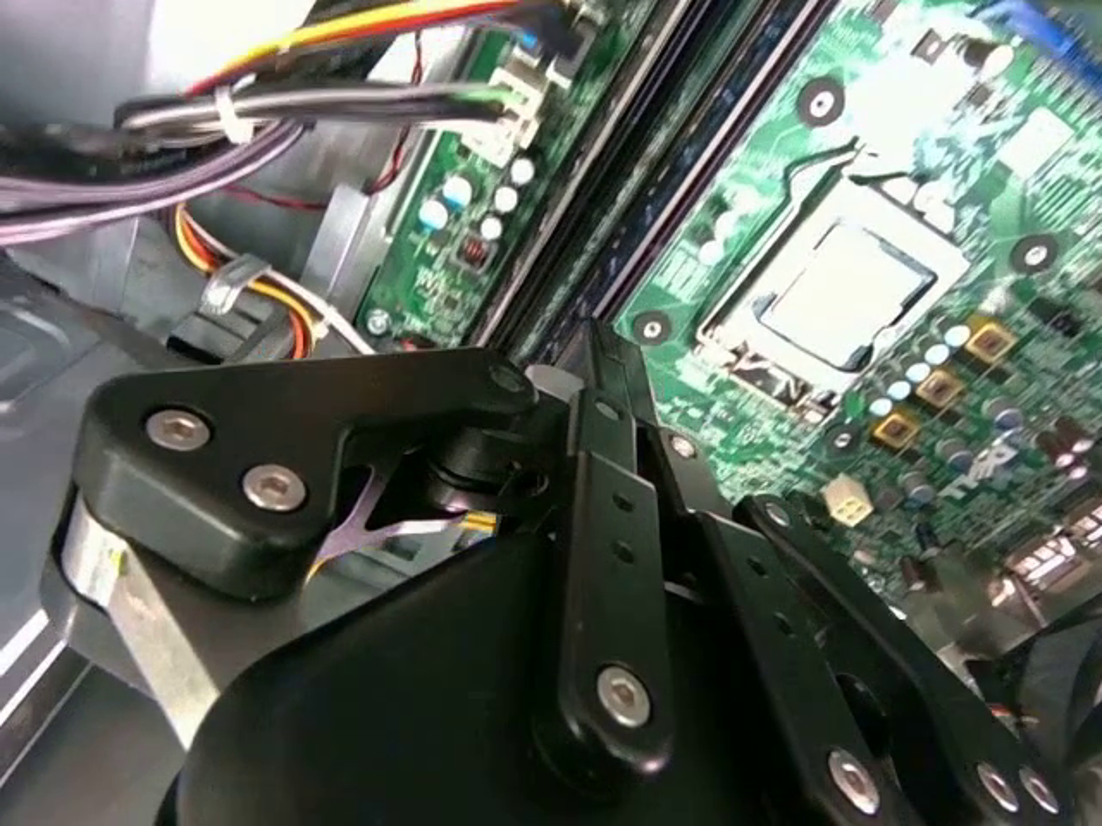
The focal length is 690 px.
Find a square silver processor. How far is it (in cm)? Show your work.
Location: (851, 267)
Edges: (767, 392), (894, 202)
Span in pixels = √((894 − 767)² + (392 − 202)²) = 229 px
Physical span ≈ 6.5 cm
Distance from the camera = focal length × physical span / span in pixels = 690 × 6.5 / 229 = 19.6 cm
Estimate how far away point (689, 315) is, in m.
0.20
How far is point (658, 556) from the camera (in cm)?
8.8
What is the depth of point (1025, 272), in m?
0.19
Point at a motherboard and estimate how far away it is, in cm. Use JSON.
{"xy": [866, 319], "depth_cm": 19.3}
